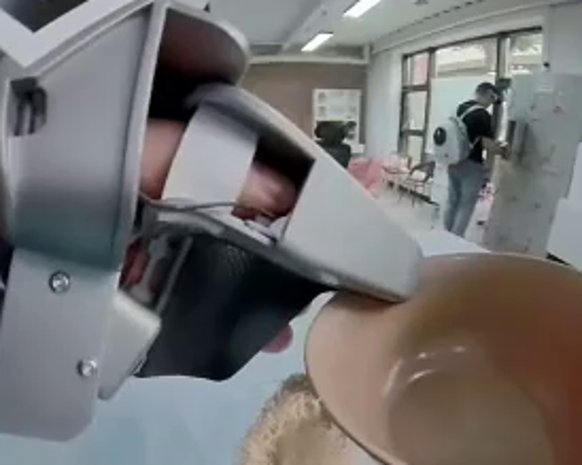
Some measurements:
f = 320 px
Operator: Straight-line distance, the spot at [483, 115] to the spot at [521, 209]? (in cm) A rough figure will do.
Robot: About 96 centimeters, straight-line.
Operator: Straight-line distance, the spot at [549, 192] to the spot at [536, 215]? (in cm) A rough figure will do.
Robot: About 25 centimeters, straight-line.
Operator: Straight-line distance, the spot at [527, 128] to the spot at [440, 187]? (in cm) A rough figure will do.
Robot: About 147 centimeters, straight-line.
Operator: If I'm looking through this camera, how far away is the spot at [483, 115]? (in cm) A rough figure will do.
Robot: Roughly 286 centimeters.
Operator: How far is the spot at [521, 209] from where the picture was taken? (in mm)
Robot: Roughly 2853 millimeters from the viewpoint.
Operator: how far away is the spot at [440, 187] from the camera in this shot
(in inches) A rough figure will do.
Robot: 162 inches or so.
